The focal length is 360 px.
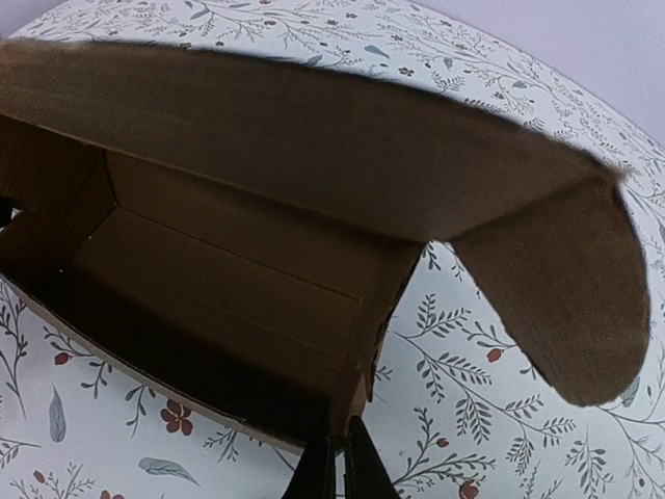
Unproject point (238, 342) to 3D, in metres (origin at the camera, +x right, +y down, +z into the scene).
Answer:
(-0.053, 0.052, 0.186)

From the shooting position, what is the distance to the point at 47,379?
0.469 ft

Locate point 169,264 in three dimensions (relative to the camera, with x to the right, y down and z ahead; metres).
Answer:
(-0.101, 0.010, 0.202)

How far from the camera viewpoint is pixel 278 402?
6.72 inches

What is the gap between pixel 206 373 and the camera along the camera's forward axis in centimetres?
17.4

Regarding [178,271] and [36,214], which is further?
[178,271]

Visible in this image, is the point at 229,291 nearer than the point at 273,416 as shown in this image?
No

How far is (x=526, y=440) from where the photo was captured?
0.162 meters

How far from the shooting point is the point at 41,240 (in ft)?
0.504

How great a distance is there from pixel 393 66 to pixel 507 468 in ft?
1.173

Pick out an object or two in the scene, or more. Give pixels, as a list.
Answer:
- lid panel [311, 135]

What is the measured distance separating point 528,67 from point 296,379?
484mm

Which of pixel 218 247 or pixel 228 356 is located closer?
pixel 228 356

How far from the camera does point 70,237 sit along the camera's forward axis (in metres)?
0.175

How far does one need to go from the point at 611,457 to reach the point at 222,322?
26.8 centimetres

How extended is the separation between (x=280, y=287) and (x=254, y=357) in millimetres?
44

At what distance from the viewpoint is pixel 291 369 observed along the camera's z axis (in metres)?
0.182

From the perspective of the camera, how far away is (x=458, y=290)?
8.13 inches
